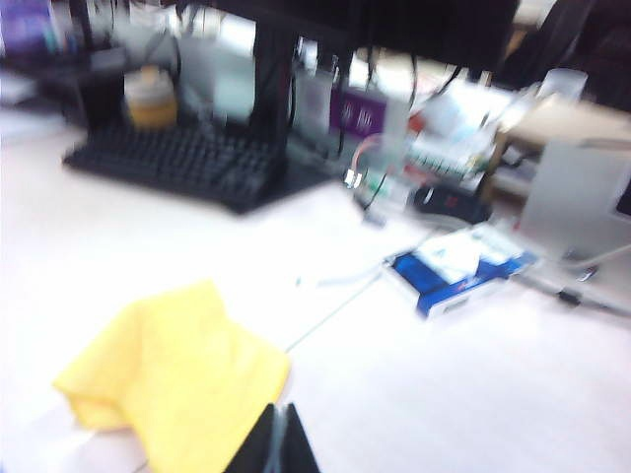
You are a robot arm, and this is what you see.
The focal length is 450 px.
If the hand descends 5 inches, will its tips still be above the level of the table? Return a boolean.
True.
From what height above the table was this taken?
14.6 inches.
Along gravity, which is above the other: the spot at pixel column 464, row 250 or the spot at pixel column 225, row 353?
The spot at pixel column 225, row 353.
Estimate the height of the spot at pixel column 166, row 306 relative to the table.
4.4 inches.
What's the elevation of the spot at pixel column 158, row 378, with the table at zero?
2.7 inches.
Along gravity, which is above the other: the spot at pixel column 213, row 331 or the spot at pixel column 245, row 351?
The spot at pixel column 213, row 331.
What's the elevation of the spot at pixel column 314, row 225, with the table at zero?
0.0 inches.
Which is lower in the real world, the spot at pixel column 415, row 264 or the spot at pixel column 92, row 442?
The spot at pixel column 92, row 442.
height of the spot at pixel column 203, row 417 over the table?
1.8 inches.
